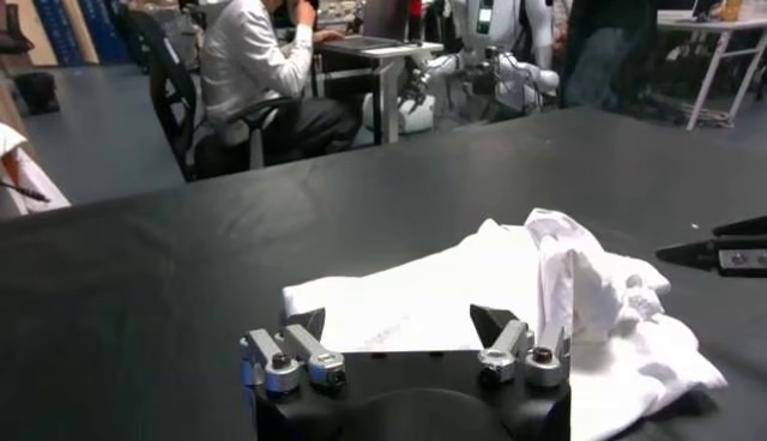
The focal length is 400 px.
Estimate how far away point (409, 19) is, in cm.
162.7
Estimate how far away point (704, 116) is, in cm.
279.1
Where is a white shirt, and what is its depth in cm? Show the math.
Pixel: (254, 71)
Opposite edges: (201, 61), (310, 61)
Size in pixels = 310 - 201 = 109 px
True size: about 39.8 cm
Depth = focal length * true size / size in pixels = 400 * 39.8 / 109 = 146.1 cm
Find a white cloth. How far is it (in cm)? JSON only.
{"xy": [592, 293], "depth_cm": 26.6}
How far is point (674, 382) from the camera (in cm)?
25.4
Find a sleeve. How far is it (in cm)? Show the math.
Pixel: (281, 70)
Opposite edges: (241, 47), (309, 64)
Size in pixels = sqrt((309 - 241)^2 + (64 - 47)^2) = 70 px
True size: about 24.2 cm
Depth = focal length * true size / size in pixels = 400 * 24.2 / 70 = 138.3 cm
